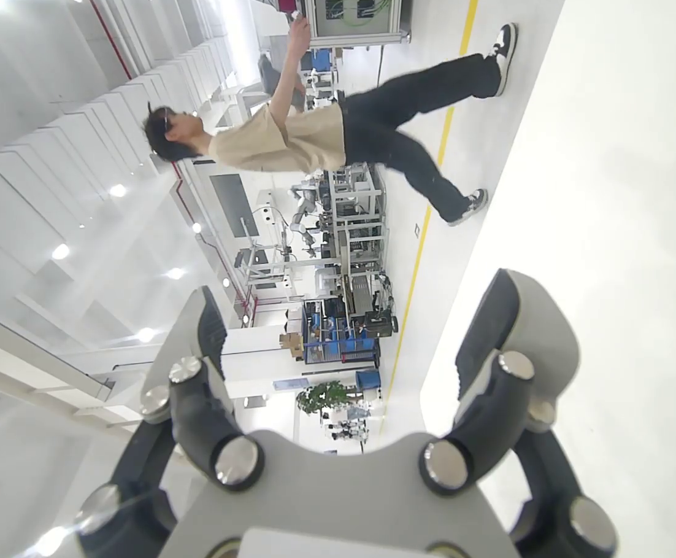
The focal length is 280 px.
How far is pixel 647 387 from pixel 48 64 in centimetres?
467.3

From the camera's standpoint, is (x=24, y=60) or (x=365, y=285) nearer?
(x=24, y=60)

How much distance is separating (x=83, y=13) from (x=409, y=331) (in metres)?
5.231

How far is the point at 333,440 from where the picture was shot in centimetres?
635.2

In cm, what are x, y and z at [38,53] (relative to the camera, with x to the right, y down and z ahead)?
(-295.3, -223.8, 265.5)

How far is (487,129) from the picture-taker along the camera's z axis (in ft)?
4.844

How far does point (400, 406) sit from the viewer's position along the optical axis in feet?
13.700

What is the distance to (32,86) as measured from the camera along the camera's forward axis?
265.5 centimetres

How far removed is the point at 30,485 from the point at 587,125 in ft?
18.741

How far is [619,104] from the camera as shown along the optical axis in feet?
0.629

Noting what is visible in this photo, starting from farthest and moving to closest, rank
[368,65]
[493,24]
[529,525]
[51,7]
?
[368,65], [51,7], [493,24], [529,525]

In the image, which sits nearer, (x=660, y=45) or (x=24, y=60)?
(x=660, y=45)

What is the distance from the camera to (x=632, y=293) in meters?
0.200

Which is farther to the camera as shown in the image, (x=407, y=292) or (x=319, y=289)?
(x=319, y=289)

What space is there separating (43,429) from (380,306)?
15.864 ft

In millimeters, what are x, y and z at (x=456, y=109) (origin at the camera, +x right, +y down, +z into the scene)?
(817, -1170, 1810)

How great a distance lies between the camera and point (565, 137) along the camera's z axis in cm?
24.0

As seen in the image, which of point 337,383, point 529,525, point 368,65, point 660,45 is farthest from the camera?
point 337,383

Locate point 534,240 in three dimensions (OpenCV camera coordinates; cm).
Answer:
(21.7, -4.3, 29.3)

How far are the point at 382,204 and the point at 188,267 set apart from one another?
3588mm

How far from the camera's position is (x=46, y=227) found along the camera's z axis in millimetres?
2478

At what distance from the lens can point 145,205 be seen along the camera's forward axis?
3813 mm

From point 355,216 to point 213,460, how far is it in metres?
4.225
